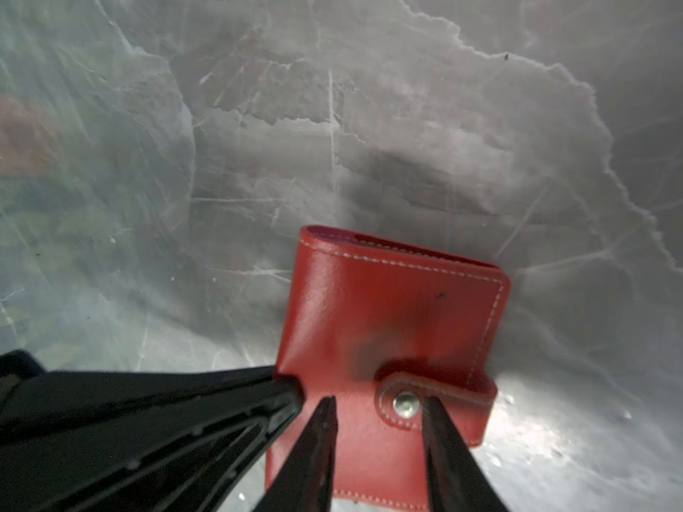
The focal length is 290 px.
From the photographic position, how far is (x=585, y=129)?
84 mm

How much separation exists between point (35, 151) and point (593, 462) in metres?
0.43

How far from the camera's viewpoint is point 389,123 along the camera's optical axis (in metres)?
0.12

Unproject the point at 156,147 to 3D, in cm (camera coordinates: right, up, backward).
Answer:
(-11.7, 6.6, -19.9)

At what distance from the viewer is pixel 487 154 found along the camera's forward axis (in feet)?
0.33

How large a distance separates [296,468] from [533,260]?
0.10 m

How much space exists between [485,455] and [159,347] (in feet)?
0.72

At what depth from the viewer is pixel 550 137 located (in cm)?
9.0

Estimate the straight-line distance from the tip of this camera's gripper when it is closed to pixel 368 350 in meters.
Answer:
0.02

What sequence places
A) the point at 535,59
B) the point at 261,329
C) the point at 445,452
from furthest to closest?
the point at 261,329 > the point at 535,59 > the point at 445,452

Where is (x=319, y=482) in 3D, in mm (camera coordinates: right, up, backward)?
(-5, -52, -74)

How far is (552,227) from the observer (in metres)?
0.09

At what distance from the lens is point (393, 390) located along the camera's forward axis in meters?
0.10

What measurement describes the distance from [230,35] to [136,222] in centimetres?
13.6

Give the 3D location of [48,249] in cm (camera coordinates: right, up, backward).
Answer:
(-25.9, 0.6, -29.3)

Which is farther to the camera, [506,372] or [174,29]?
[174,29]

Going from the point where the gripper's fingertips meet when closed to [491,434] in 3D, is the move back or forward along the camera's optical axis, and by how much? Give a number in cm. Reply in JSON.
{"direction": "forward", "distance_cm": 1.8}

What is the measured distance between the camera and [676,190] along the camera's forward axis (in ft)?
0.24

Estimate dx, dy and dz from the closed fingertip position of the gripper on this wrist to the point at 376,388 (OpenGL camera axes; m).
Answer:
(0.002, 0.004, -0.007)

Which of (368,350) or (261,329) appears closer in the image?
(368,350)

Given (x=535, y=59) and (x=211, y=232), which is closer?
(x=535, y=59)

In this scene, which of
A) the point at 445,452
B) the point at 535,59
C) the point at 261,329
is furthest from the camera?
the point at 261,329

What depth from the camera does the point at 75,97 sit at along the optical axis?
24.0 cm

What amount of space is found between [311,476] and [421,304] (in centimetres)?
5.4

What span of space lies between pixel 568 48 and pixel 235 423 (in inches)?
6.37

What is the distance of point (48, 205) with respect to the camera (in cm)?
28.3

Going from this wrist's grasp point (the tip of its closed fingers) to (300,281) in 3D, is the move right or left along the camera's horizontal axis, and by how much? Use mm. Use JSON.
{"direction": "left", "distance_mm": 25}
